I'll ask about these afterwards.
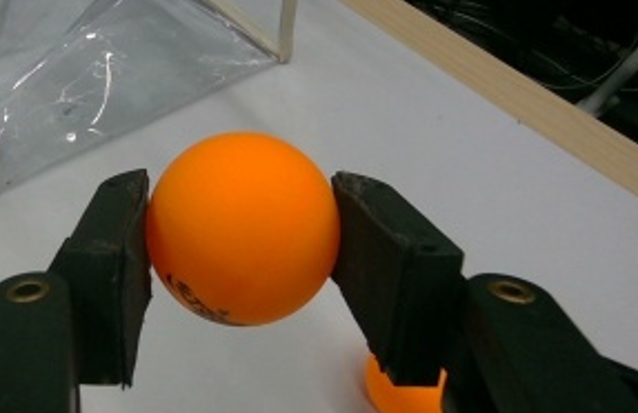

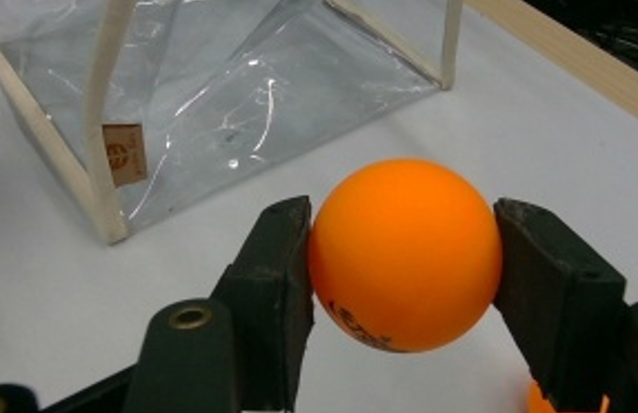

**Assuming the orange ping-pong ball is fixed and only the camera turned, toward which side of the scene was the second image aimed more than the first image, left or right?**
Left

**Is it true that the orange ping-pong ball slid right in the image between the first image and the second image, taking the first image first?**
Yes

